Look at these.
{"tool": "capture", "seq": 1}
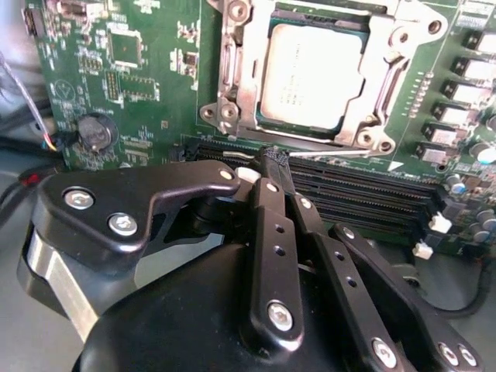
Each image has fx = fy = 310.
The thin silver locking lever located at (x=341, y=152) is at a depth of 16.1cm.
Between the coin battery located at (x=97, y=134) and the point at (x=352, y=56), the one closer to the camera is the point at (x=352, y=56).
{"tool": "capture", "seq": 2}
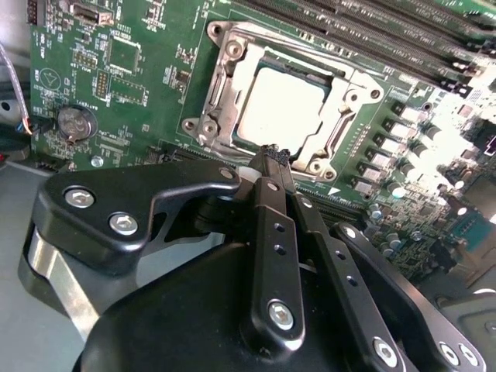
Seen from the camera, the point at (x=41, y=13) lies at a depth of 15.9cm.
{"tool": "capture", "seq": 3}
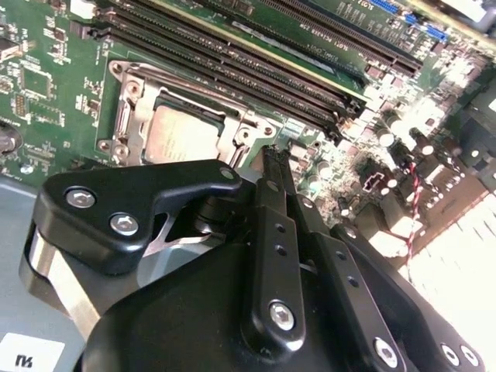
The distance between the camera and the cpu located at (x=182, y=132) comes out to 18.6cm.
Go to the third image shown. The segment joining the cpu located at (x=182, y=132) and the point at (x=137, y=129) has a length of 2.9cm.
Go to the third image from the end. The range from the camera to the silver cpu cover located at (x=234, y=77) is 14.6cm.
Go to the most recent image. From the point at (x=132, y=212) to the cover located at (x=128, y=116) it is 12.5cm.
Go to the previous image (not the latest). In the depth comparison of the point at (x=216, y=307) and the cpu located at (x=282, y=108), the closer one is the point at (x=216, y=307).
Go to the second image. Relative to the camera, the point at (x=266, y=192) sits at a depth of 11.4cm.
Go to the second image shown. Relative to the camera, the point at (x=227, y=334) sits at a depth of 6.3cm.
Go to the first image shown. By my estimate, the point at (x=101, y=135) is 17.7cm from the camera.
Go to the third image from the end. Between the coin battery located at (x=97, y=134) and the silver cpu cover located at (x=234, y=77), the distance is 9.0cm.
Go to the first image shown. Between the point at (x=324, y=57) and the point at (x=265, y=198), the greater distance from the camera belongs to the point at (x=324, y=57).
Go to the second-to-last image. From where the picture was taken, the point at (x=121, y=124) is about 19.0cm away.
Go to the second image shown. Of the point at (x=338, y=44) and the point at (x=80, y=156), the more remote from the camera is the point at (x=80, y=156).
